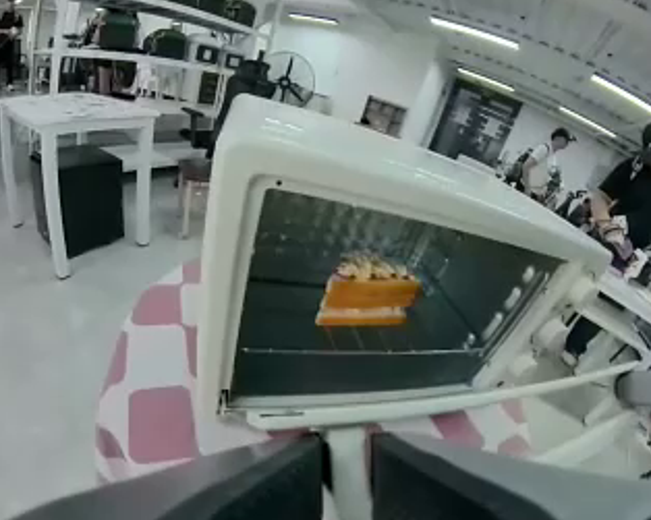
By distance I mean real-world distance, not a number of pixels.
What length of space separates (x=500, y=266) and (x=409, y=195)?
25.0 centimetres

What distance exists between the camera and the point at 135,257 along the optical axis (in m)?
1.580

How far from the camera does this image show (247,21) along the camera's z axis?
8.290 ft

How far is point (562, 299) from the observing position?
0.982 feet

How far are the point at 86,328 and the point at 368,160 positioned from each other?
139.4 cm

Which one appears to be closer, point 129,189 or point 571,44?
point 129,189

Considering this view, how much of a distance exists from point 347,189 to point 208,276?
0.316ft

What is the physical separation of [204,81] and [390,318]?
3776 mm

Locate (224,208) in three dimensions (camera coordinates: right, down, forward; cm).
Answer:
(-5.3, -2.7, 16.0)

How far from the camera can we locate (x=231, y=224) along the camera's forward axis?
16.5 centimetres

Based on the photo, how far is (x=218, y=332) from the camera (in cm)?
20.7

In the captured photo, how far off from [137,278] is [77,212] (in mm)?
472

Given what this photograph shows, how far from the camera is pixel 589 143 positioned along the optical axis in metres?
4.644

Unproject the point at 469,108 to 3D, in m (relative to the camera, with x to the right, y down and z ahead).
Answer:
(2.711, -2.938, 5.328)

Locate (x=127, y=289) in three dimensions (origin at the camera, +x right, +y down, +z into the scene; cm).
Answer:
(-94.8, 12.8, 135.6)

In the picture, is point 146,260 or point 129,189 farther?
point 129,189

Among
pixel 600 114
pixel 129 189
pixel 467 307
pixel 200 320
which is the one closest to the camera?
pixel 200 320

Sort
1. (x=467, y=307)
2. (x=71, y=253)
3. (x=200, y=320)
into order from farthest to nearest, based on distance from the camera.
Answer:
(x=71, y=253) → (x=467, y=307) → (x=200, y=320)

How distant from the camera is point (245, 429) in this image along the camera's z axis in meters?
0.281

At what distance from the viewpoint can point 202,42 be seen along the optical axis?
2297 mm

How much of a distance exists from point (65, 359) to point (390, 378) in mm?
1220

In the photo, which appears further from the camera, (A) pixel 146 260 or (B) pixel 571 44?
(B) pixel 571 44

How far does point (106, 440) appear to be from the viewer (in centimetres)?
28.0
